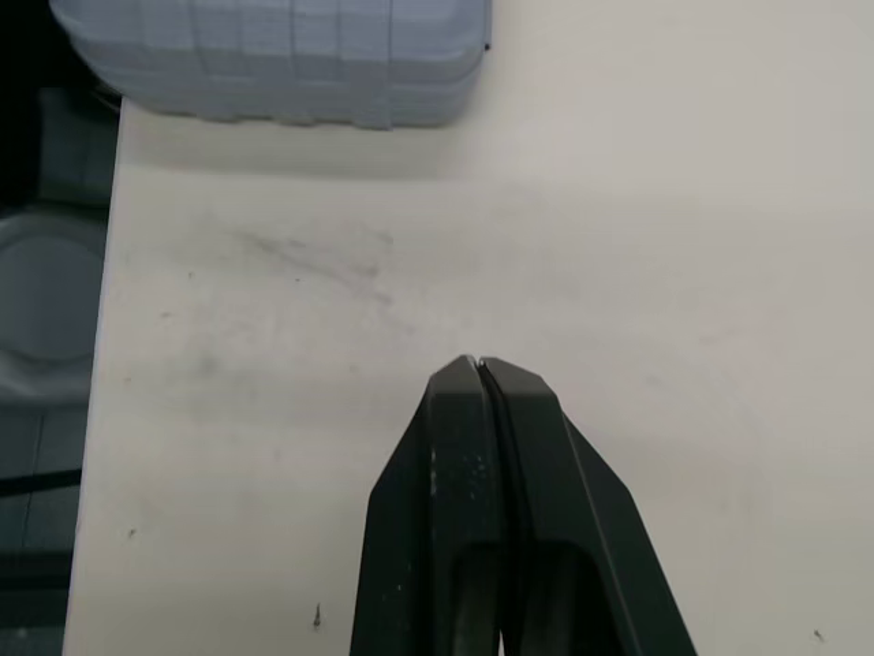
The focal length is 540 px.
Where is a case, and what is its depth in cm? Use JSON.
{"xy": [272, 53], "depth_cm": 14.4}
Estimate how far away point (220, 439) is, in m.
0.165
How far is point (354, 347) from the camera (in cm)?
17.0
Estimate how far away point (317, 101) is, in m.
0.162
